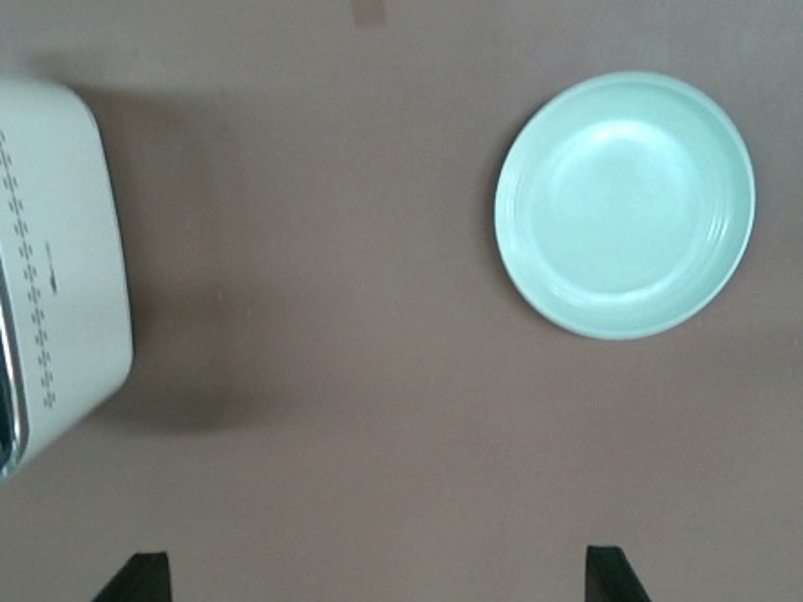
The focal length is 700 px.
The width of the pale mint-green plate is 8 in.
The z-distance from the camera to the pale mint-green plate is 22 in.
